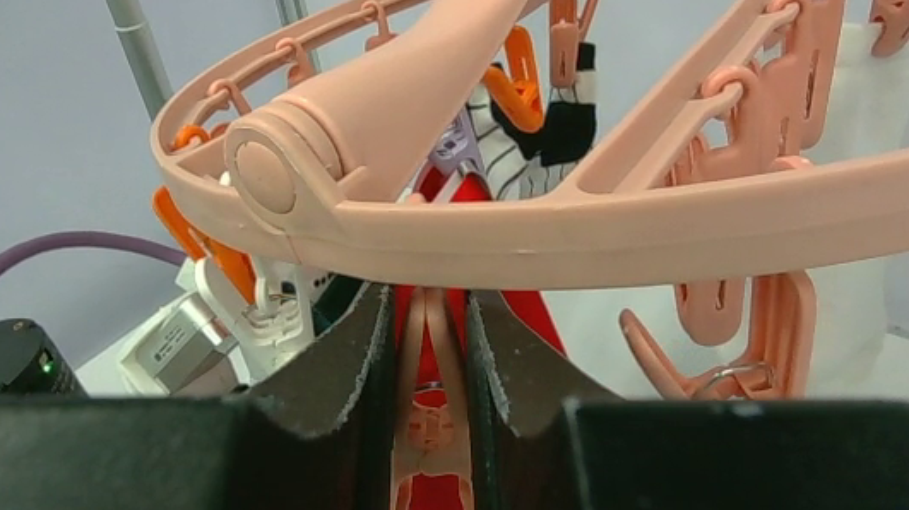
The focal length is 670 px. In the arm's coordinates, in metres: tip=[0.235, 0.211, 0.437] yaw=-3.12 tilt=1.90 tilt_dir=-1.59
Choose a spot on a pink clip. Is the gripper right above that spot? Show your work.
Pink clip: at (435, 413)
Going straight down, the gripper lands at: (431, 276)
Offset right in the picture ≈ -0.001 m
Offset up in the picture ≈ -0.032 m
Picture right, in the arm's axes = (cos(yaw), sin(yaw)) = (cos(-3.12), sin(-3.12)) = (-1.000, -0.022)
Picture up, in the arm's axes = (-sin(yaw), cos(yaw)) = (0.022, -1.000)
Move = offset right × picture right + offset up × picture up = -0.001 × (-1.000, -0.022) + (-0.032) × (0.022, -1.000) = (0.000, 0.032) m
Target = tip + move = (0.235, 0.211) + (0.000, 0.032) = (0.235, 0.243) m
Distance to move = √(0.000² + 0.032²) = 0.032 m
Lined up (within 0.02 m)? 0.032 ≥ 0.02, so no
